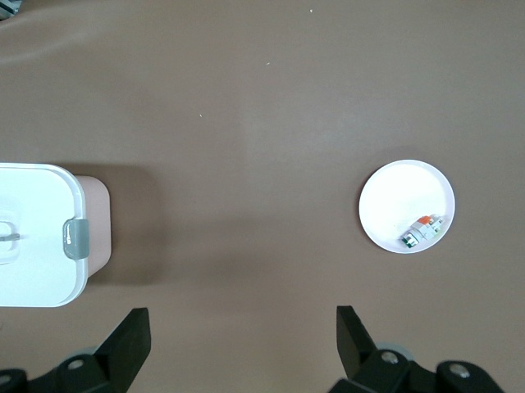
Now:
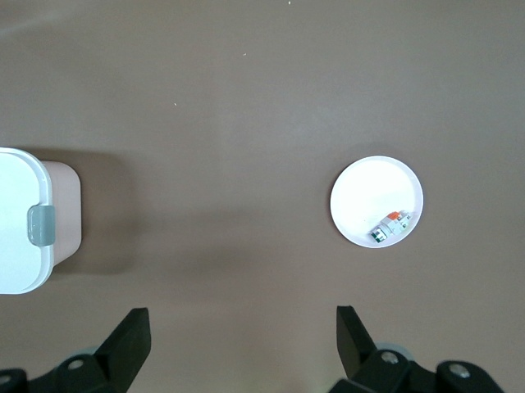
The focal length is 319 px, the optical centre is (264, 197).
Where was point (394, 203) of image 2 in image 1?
[424, 207]
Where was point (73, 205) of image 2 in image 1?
[103, 218]
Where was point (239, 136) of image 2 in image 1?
[264, 144]
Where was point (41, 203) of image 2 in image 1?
[76, 217]
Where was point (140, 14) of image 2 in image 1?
[165, 29]
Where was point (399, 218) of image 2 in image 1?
[431, 222]
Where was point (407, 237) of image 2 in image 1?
[439, 241]
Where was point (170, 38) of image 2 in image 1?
[194, 50]
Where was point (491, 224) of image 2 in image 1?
out of view
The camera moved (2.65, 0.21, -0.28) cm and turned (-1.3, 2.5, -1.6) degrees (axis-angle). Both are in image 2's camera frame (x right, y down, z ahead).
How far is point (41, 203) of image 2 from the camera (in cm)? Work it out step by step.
In image 1: (76, 217)
Lens distortion: small
With the camera's turn undone = (76, 217) rotated by (1.3, -2.5, 1.6) degrees = (57, 205)
Disparity in x = 57 - 41 = 16 px
Pixels from centre = 57 - 264 = -207 px
Depth = (focal length × move right - pixels from centre × move ahead) / disparity = (319 × 2.65 - (-207) × (-0.28)) / 16 = (845.35 - 57.96) / 16 = 787.39 / 16 = 49.2 cm
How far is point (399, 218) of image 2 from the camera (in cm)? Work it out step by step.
In image 1: (431, 222)
Lens distortion: small
With the camera's turn undone = (431, 222) rotated by (1.3, -2.5, 1.6) degrees = (413, 219)
Disparity in x = 413 - 399 = 14 px
Pixels from centre = 413 - 264 = 149 px
Depth = (focal length × move right - pixels from centre × move ahead) / disparity = (319 × 2.65 - 149 × (-0.28)) / 14 = (845.35 - (-41.72)) / 14 = 887.07 / 14 = 63.4 cm
